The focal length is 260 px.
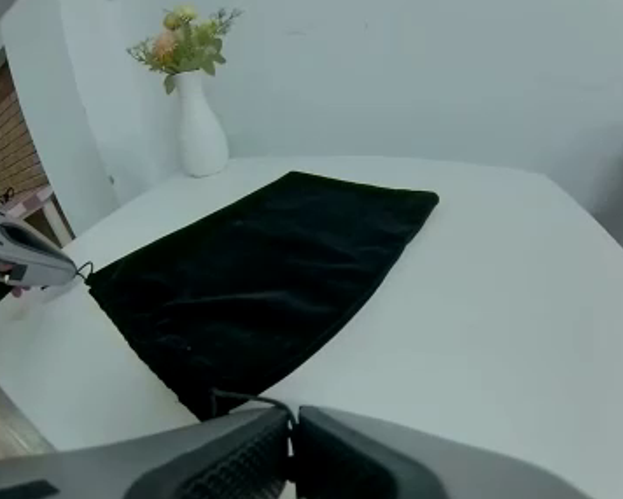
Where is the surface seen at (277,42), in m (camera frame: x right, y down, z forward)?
(-0.082, -0.539, 0.600)

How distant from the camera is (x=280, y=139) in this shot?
75.2 cm

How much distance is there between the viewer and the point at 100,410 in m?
0.13

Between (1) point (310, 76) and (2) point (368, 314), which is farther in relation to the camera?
(1) point (310, 76)

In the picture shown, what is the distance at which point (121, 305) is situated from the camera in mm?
208

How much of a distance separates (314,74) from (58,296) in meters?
0.71

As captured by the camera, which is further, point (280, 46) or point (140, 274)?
point (280, 46)

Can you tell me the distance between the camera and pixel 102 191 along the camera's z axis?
0.75 m

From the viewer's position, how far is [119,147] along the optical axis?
72.8cm

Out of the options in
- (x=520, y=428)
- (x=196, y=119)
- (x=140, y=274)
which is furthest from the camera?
(x=196, y=119)

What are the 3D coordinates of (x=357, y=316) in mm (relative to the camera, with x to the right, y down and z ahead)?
(34, 48, 189)

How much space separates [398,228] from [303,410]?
0.726 ft

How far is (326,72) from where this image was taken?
626 millimetres

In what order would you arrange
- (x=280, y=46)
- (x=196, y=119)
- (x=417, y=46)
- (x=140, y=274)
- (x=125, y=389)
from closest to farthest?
(x=125, y=389) < (x=140, y=274) < (x=196, y=119) < (x=417, y=46) < (x=280, y=46)

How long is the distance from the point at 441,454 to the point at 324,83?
0.76 m

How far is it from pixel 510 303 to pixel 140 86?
1063mm

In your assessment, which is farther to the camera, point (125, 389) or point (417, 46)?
point (417, 46)

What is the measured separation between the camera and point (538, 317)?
16.8cm

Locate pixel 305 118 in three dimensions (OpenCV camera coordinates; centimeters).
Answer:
(-1.4, -36.6, 70.4)

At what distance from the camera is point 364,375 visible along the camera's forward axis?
5.88 inches

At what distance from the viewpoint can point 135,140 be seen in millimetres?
784

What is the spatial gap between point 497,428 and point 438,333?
0.235 feet

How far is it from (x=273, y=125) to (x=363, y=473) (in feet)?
2.64
